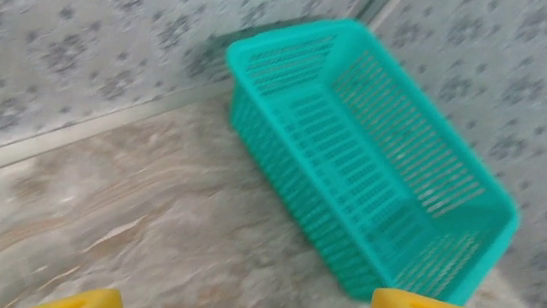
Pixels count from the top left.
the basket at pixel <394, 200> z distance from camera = 21.5 in
